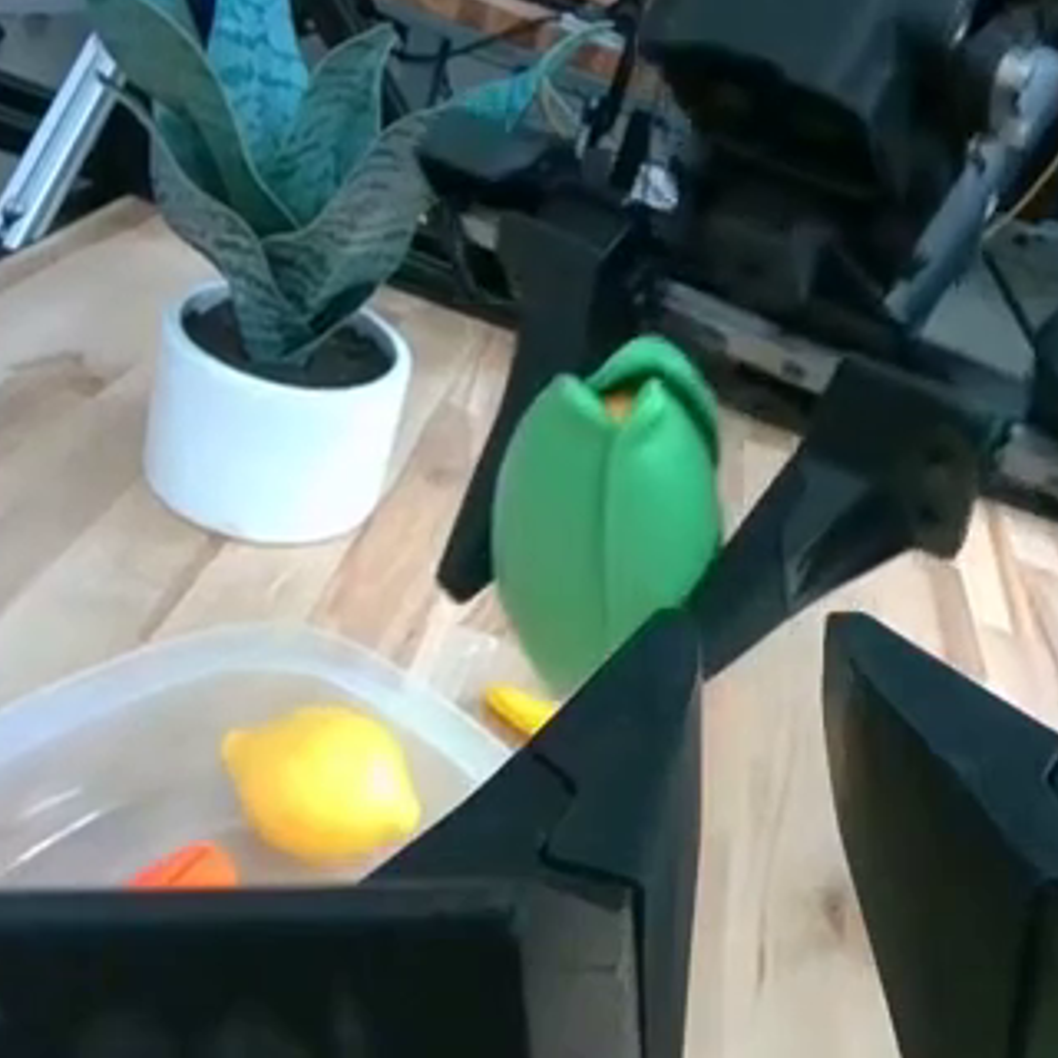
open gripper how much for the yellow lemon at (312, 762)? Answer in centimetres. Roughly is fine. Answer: 4
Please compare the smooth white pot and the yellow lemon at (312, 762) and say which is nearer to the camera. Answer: yellow lemon
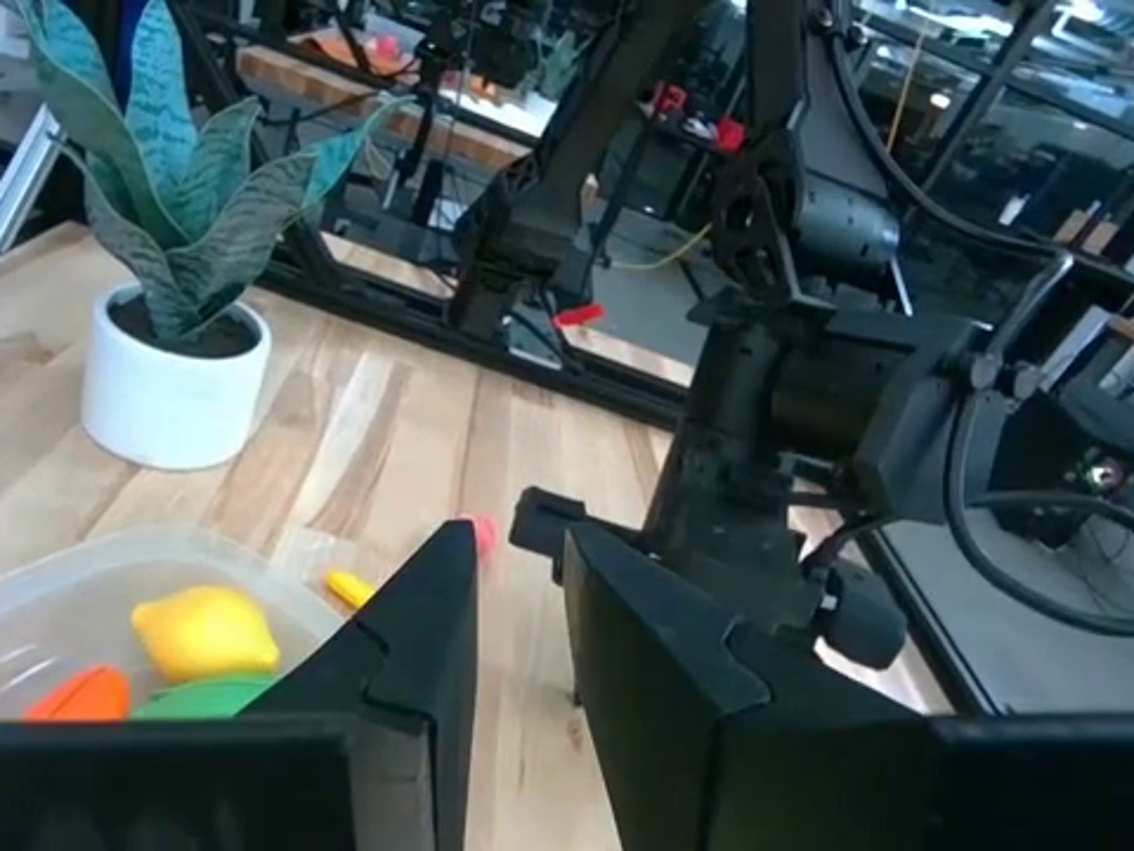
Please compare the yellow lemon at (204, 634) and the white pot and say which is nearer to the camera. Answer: yellow lemon
